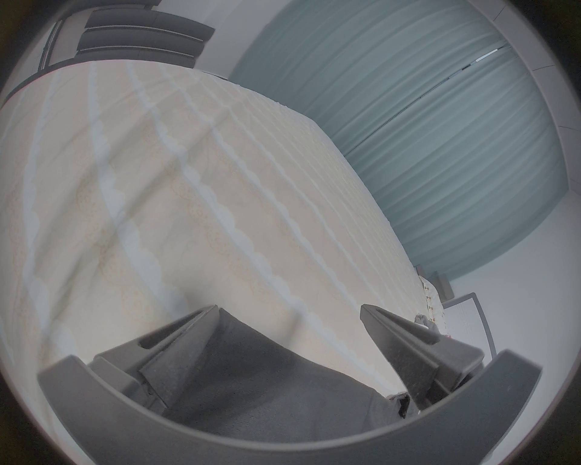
Depth reading at pixel (365, 290)? [cm] Just the number.
Answer:
26.9
How much distance separates the camera from pixel (404, 259)? [cm] Just the number.
Answer:
81.1
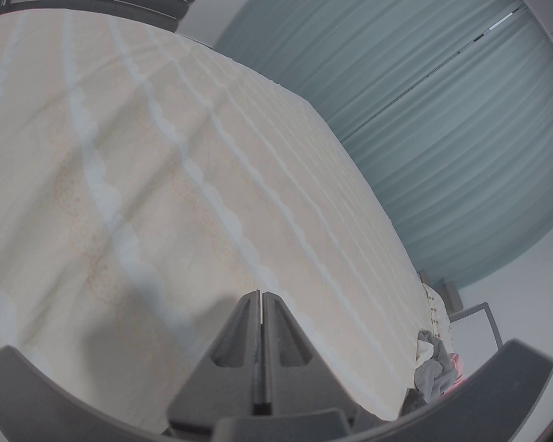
Depth reading at pixel (276, 282)? [cm] Just the number.
Answer:
16.0
How much distance separates the camera from pixel (163, 102)? [cm] Just the number.
Answer:
14.7
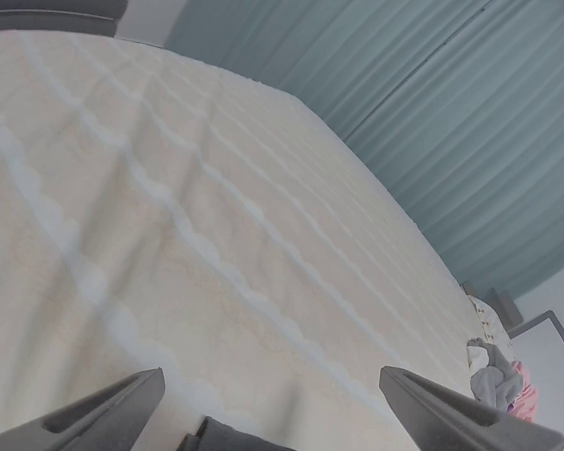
Depth reading at pixel (394, 248)? [cm] Just the number.
Answer:
50.7
How much distance separates the camera from pixel (224, 359)? [cm] Just the number.
Answer:
11.6
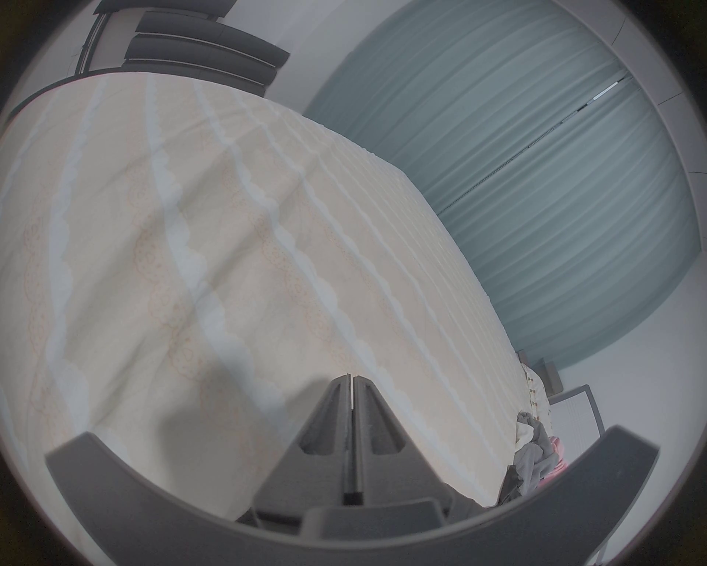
Depth reading at pixel (478, 221)? [cm] Just the number.
Answer:
114.5
How much distance separates the camera from pixel (341, 231)? [cm] Just the number.
Answer:
21.0
